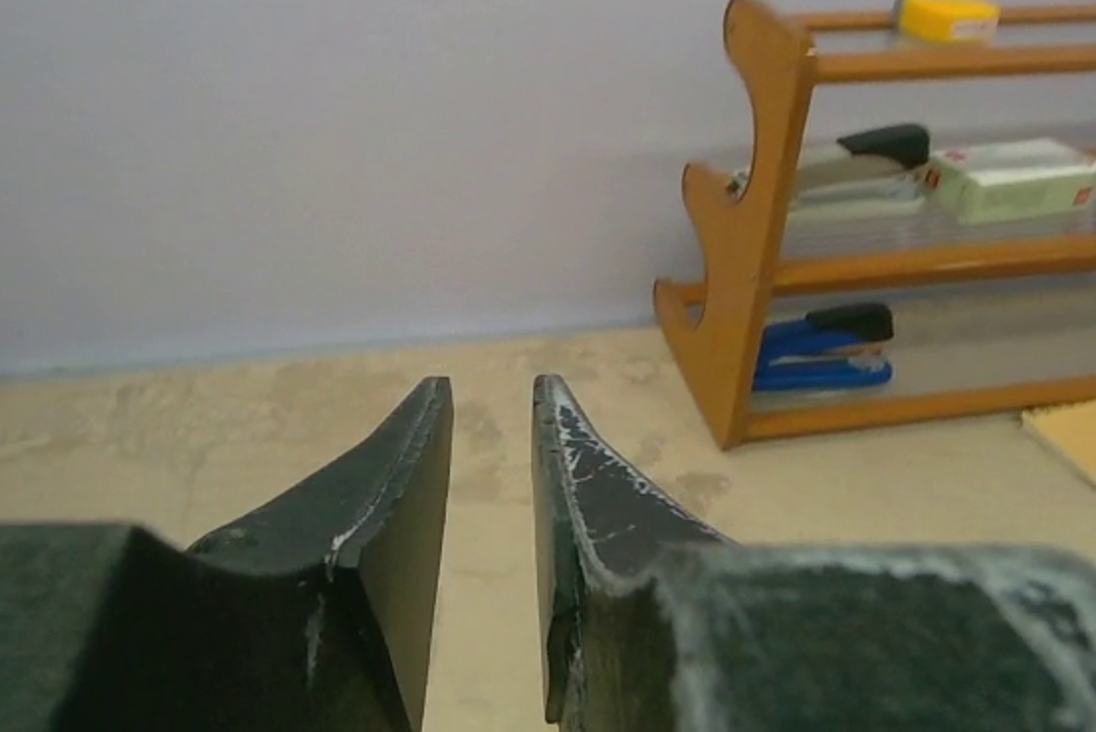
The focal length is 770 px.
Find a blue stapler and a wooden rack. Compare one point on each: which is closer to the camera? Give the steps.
Blue stapler: at (827, 350), depth ≈ 61.0 cm
Wooden rack: at (773, 56), depth ≈ 43.8 cm
Comparison: 43.8 < 61.0
Answer: wooden rack
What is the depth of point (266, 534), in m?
0.074
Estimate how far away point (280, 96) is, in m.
0.586
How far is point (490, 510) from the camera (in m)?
0.526
